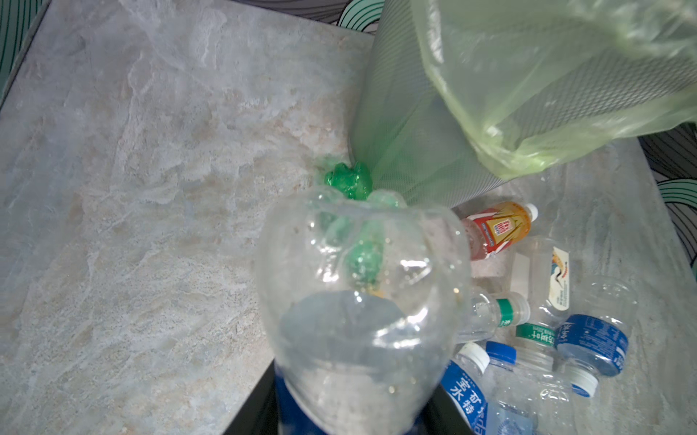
Which is nearer in depth, point 621,86 or point 523,352? Point 621,86 is the nearer one.
Estimate the distance between the camera and point 245,378. 265 millimeters or so.
How much larger is the depth of point 107,34 than that of point 465,111? 172 millimeters behind.
What is the distance between the camera and point 227,242? About 300 millimeters.
From the camera, how far is point 431,76? The camera is 165 millimeters from point 431,76.
